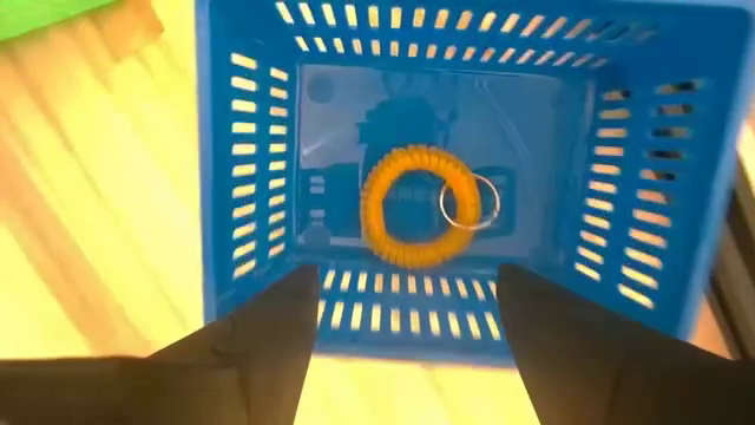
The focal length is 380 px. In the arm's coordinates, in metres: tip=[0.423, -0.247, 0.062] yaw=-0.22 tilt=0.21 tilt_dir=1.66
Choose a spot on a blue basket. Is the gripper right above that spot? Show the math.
Blue basket: pixel (401, 177)
Spot straight below the gripper: (406, 235)
Offset right in the image ≈ -0.003 m
Offset up in the image ≈ 0.025 m
Image right, in the arm's axes = (cos(yaw), sin(yaw)) = (cos(-0.22), sin(-0.22)) = (0.976, -0.218)
Image up, in the arm's axes = (-sin(yaw), cos(yaw)) = (0.218, 0.976)
Move = offset right × image right + offset up × image up = -0.003 × (0.976, -0.218) + 0.025 × (0.218, 0.976) = (0.003, 0.025) m
New position = tip + move = (0.423, -0.247) + (0.003, 0.025) = (0.426, -0.222) m
Distance to move = √(0.003² + 0.025²) = 0.025 m
Lined up (within 0.02 m)? 0.025 ≥ 0.02, so no
